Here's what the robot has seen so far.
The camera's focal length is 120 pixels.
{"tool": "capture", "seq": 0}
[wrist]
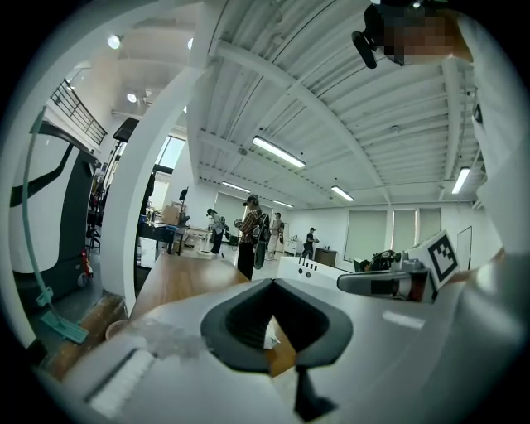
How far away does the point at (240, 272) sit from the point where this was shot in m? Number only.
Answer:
0.9
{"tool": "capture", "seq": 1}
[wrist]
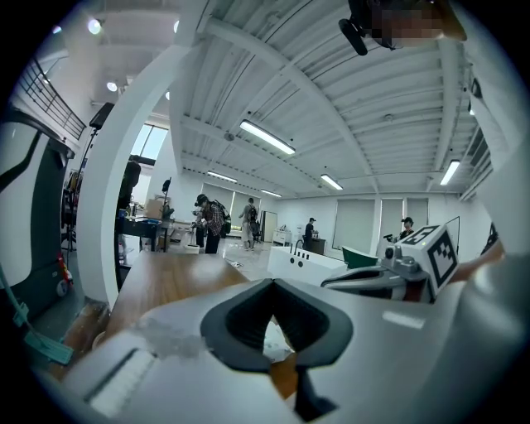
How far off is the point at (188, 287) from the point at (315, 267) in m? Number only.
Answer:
1.9
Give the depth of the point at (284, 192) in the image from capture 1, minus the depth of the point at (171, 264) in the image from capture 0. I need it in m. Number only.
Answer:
4.4
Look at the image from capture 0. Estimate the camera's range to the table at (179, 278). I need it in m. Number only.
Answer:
0.5
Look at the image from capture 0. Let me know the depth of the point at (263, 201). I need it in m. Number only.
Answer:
5.0
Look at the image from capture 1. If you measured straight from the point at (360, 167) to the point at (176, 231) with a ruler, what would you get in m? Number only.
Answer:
6.2
